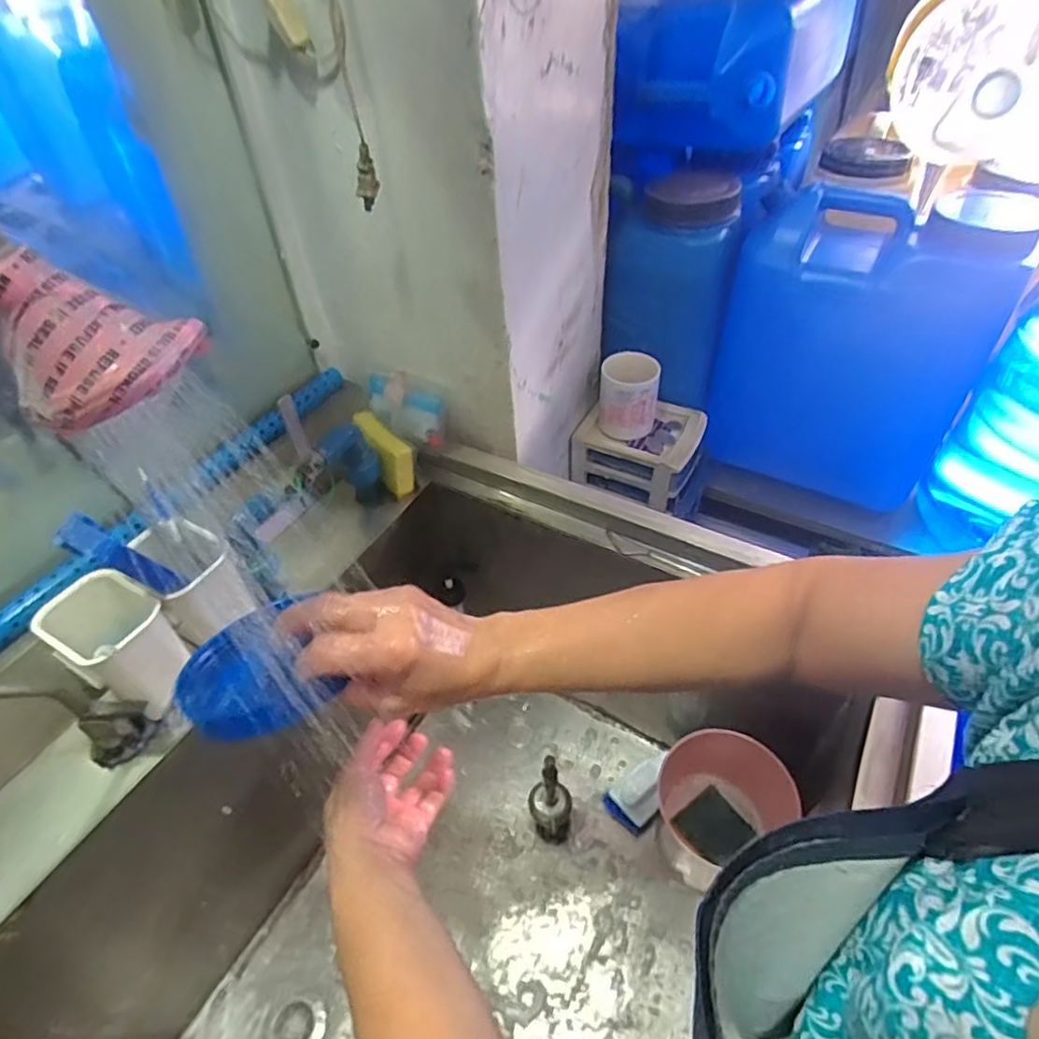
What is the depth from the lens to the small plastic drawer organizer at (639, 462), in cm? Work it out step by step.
Edge pixels: (571, 438), (698, 465)
Physical span across the line of sight ≈ 19.5 cm
Apparent span = √((698 − 571)² + (465 − 438)²) = 130 px
Focal length ≈ 620 px
Depth = focal length × physical span / apparent span = 620 × 19.5 / 130 = 93.0 cm
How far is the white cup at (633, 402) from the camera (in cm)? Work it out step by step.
Edge pixels: (633, 351), (626, 442)
Physical span across the line of sight ≈ 12.9 cm
Apparent span = √((633 − 626)² + (442 − 351)²) = 91 px
Depth = focal length × physical span / apparent span = 620 × 12.9 / 91 = 87.9 cm
